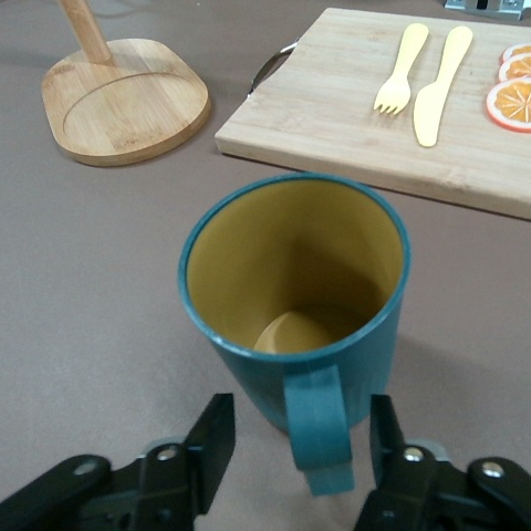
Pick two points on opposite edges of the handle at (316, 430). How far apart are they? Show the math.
Physical span ≈ 1.8 cm
Endpoints: (289, 434), (348, 427)
Span in pixels = √((348 - 289)² + (434 - 427)²) = 59 px
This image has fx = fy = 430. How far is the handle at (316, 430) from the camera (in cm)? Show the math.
Depth = focal length · physical span / span in pixels = 430 · 1.8 / 59 = 13.1 cm
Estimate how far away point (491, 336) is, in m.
0.230
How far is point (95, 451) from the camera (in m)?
0.208
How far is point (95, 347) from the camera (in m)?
0.244
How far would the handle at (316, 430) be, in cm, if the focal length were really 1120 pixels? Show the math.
Depth = focal length · physical span / span in pixels = 1120 · 1.8 / 59 = 34.2 cm
